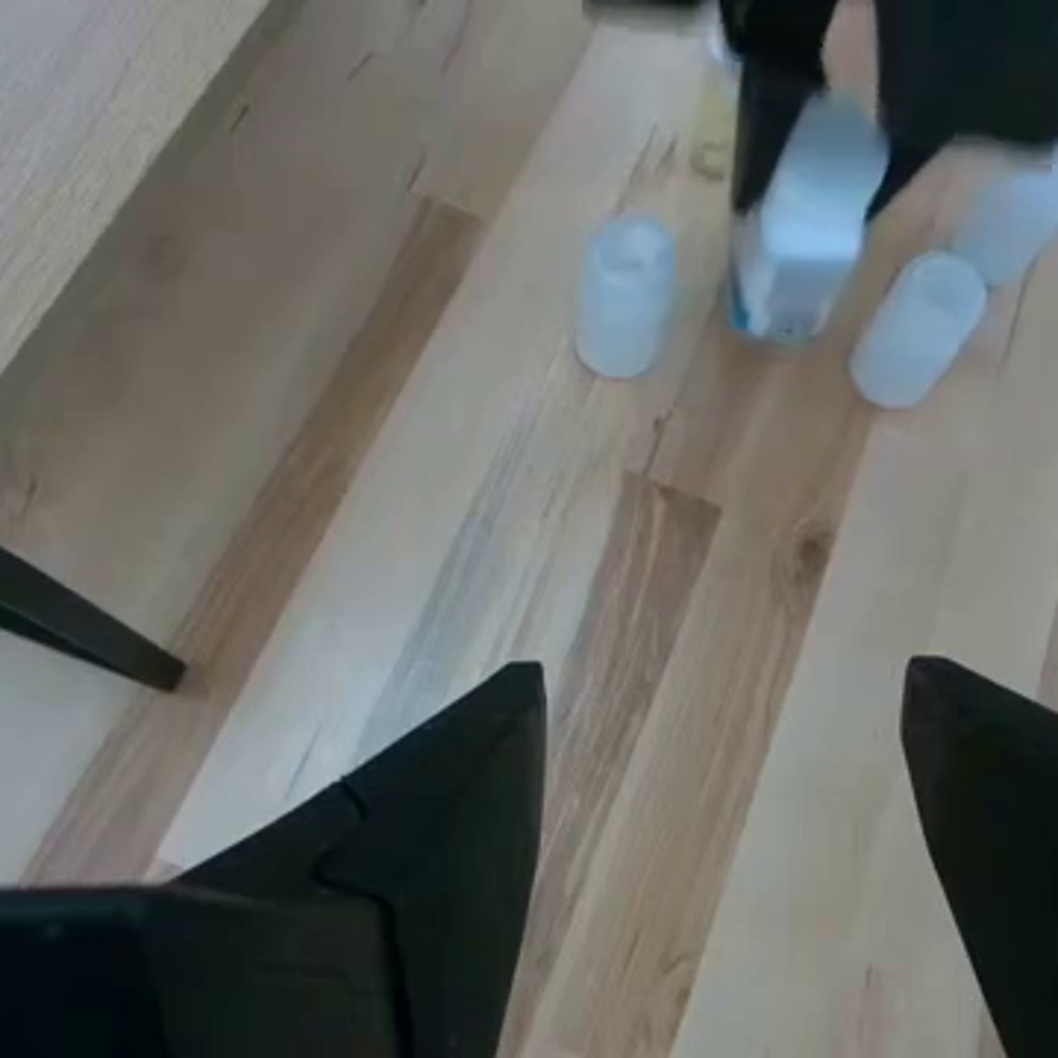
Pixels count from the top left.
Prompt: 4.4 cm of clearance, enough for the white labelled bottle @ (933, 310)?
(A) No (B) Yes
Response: B

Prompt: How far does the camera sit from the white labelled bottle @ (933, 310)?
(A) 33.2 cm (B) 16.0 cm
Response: A

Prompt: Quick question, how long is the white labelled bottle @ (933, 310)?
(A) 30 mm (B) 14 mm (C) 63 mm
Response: C

